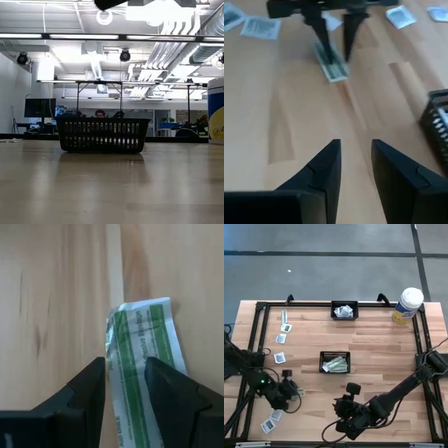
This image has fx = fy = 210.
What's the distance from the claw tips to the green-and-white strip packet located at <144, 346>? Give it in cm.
2.1
